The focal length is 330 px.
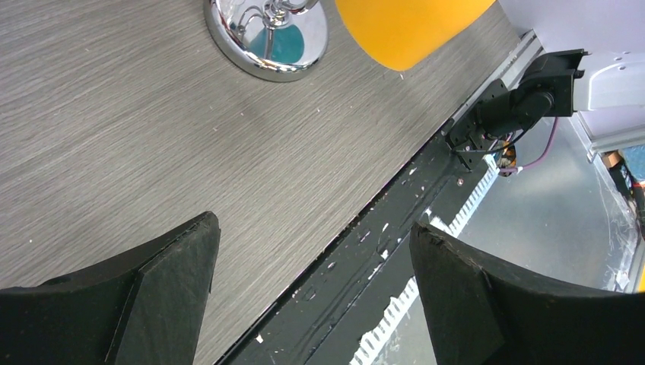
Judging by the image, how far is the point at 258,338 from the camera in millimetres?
323

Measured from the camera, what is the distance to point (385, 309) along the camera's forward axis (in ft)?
1.30

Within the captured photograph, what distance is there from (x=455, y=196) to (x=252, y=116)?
0.32 meters

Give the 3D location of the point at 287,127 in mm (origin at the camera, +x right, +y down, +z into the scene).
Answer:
(-41, -64, 378)

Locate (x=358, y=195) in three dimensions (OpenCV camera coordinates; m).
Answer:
(0.045, 0.015, 0.409)

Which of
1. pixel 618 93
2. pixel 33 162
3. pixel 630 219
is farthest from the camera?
pixel 630 219

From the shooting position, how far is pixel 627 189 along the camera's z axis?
753mm

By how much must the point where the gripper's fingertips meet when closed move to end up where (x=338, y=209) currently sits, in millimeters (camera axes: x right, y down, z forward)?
(22, 13, 242)

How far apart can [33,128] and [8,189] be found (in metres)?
0.05

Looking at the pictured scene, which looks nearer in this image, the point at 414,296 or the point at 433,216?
the point at 414,296

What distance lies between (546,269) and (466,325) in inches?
23.66

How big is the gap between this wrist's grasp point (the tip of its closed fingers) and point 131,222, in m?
0.22

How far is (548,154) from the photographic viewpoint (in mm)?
638

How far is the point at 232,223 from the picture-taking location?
13.00 inches

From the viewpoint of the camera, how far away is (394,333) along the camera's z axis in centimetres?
39.6

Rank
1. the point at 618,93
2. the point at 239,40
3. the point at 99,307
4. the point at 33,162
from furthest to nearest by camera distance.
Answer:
the point at 618,93
the point at 239,40
the point at 33,162
the point at 99,307

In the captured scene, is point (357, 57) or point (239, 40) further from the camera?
point (357, 57)

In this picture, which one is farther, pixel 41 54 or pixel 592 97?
pixel 592 97

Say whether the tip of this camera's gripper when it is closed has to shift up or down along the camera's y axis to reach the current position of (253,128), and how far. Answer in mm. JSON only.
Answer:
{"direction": "up", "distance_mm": 78}

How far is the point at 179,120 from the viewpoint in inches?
12.68

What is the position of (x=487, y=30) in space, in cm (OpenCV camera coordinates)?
(31.0, -28.8, 61.3)

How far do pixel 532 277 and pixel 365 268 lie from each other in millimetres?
324

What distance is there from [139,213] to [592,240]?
809mm

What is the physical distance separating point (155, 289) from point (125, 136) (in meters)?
0.26

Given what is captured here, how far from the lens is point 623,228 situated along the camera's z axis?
0.73 metres

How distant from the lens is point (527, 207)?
22.50 inches

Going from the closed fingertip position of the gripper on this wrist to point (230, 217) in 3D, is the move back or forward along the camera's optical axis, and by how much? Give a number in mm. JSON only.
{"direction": "forward", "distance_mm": 181}
